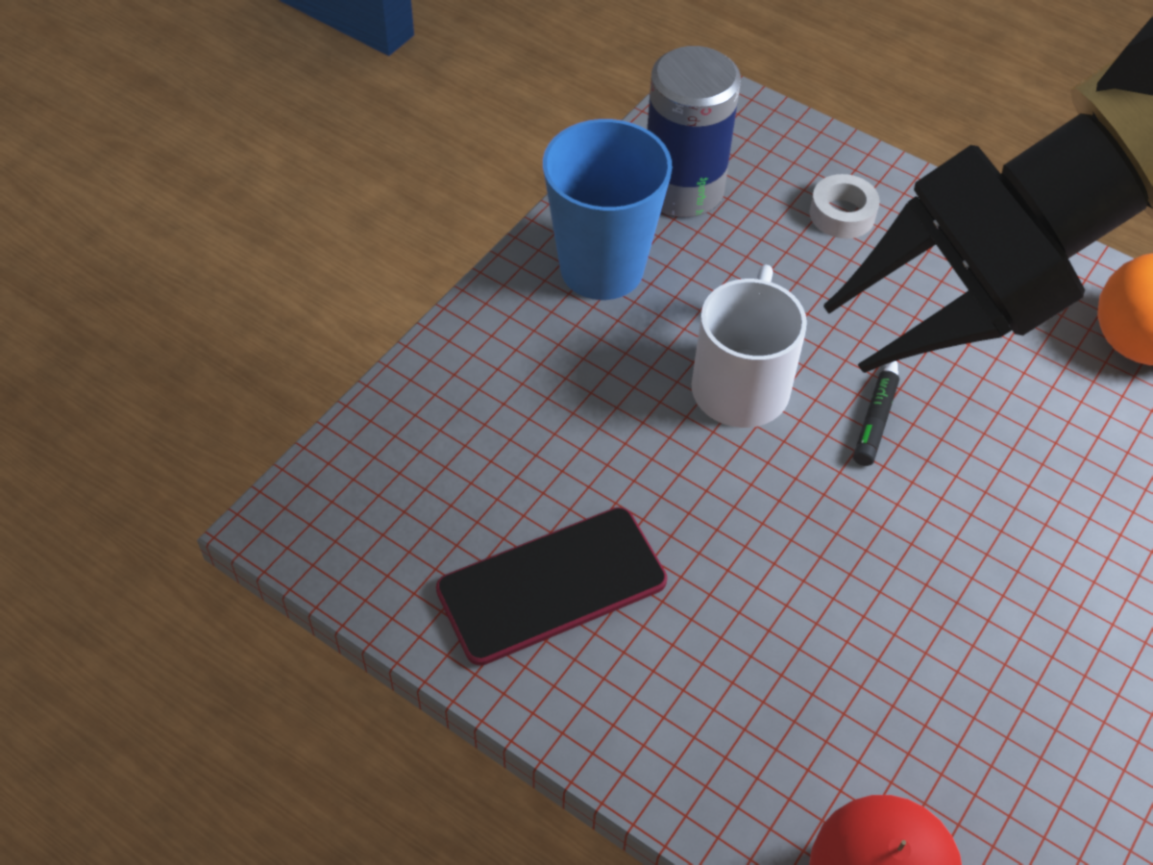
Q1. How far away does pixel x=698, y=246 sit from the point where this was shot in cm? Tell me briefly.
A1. In this image, the depth of pixel x=698, y=246 is roughly 109.9 cm.

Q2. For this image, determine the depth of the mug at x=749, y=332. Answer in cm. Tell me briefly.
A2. The mug at x=749, y=332 appears at a camera distance of 101.9 cm.

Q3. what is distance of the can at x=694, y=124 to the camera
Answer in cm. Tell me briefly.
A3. The can at x=694, y=124 has a depth from the camera of 103.3 cm.

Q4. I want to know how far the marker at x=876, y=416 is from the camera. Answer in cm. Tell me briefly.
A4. In this image, the depth of the marker at x=876, y=416 is roughly 98.8 cm.

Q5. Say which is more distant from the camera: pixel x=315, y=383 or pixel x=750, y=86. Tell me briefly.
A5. When pixel x=315, y=383 and pixel x=750, y=86 are compared by camera distance, the farther is pixel x=315, y=383.

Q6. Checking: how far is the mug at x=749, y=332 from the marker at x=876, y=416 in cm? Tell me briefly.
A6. The marker at x=876, y=416 lies at a distance from the mug at x=749, y=332 of about 11.0 cm.

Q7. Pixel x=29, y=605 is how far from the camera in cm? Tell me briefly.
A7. Pixel x=29, y=605 has a depth from the camera of 174.1 cm.

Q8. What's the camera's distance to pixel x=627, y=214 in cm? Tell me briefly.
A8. The distance between the lens and pixel x=627, y=214 is 97.5 cm.

